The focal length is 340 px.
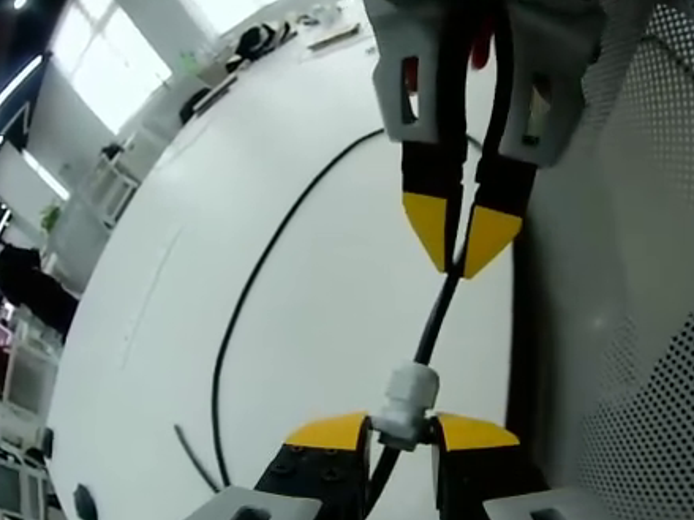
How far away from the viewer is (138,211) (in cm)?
86.4

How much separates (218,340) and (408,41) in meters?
0.350

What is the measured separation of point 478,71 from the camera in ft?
1.335

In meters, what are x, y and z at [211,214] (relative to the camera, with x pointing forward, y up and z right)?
(0.539, 0.078, -0.236)

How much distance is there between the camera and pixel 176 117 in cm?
134.0

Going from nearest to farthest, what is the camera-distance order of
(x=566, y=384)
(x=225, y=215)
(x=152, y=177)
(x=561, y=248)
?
(x=566, y=384)
(x=561, y=248)
(x=225, y=215)
(x=152, y=177)

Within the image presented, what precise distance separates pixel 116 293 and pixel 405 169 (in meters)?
0.759

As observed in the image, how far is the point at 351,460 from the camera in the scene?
0.257 feet

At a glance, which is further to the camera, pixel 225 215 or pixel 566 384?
pixel 225 215

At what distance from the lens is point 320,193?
40.5 centimetres

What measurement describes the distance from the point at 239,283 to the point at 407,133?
319mm

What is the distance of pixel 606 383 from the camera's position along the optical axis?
0.503 feet

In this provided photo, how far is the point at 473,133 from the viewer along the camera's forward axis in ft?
1.098

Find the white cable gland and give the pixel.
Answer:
(408, 402)

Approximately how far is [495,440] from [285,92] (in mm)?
815

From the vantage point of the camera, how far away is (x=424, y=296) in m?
0.259

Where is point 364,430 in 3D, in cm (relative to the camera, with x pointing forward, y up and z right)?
(9.4, -5.3, 0.4)

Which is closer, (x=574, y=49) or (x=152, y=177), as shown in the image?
(x=574, y=49)
